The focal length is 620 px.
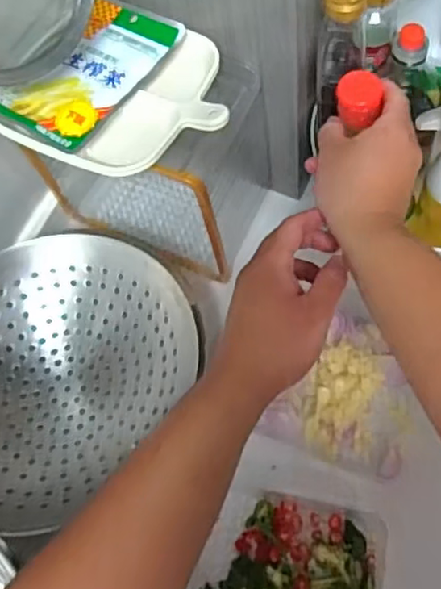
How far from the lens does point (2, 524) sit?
557 millimetres

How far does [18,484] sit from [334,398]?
285 mm

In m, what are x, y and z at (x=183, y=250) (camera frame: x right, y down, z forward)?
(-0.041, -0.054, 0.728)

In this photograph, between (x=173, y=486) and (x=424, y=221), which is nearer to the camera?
(x=173, y=486)

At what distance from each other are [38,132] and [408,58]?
0.310 m

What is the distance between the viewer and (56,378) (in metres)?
0.645

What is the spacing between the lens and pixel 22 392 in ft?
2.092

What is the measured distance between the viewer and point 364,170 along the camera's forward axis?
40.7 cm

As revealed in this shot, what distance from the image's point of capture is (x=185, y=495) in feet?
1.216

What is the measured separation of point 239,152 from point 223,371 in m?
0.274

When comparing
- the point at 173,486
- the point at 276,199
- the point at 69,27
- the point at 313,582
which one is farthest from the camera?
the point at 276,199

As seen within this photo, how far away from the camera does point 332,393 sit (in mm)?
634

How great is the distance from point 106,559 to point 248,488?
1.022 ft

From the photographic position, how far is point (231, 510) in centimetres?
64.2

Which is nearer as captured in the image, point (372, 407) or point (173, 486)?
point (173, 486)

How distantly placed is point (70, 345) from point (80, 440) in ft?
0.304

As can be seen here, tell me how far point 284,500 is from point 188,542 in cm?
26.3

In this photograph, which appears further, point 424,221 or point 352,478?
point 352,478

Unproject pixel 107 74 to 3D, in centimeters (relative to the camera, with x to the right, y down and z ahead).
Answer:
(-9.4, -18.3, 50.4)

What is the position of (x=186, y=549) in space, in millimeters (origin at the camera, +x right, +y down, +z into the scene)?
(-16, 132, 380)

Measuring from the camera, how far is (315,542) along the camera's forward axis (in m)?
0.615

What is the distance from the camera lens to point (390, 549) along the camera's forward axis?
58.4cm

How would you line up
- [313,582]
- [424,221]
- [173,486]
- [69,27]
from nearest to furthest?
[173,486], [69,27], [424,221], [313,582]
